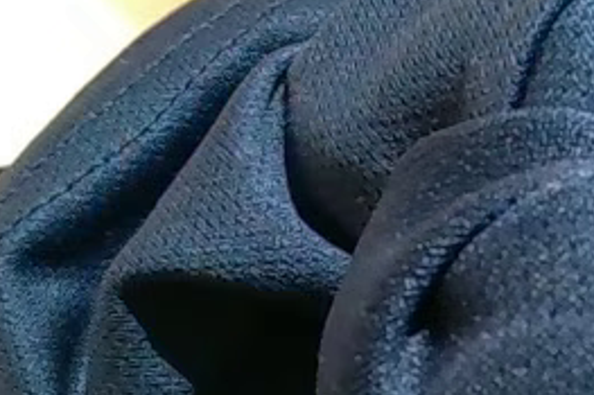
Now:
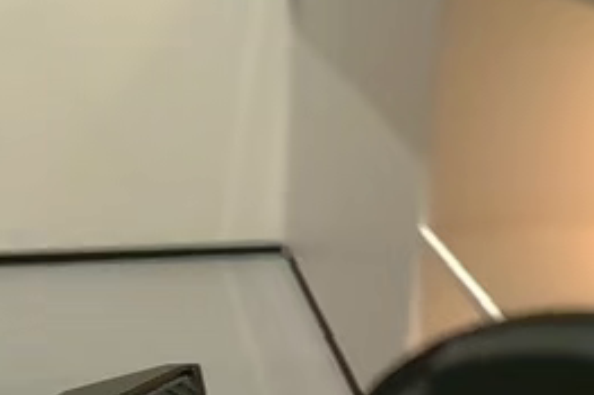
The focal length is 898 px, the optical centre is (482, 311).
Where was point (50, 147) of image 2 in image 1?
out of view
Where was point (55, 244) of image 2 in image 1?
out of view
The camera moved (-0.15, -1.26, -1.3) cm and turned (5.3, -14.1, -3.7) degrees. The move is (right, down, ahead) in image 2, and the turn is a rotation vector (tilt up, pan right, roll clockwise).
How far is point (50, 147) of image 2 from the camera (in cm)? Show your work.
In image 1: out of view, so can't triangulate
Depth ≈ 147.2 cm
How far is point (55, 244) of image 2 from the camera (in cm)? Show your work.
In image 1: out of view, so can't triangulate
Depth ≈ 155.2 cm
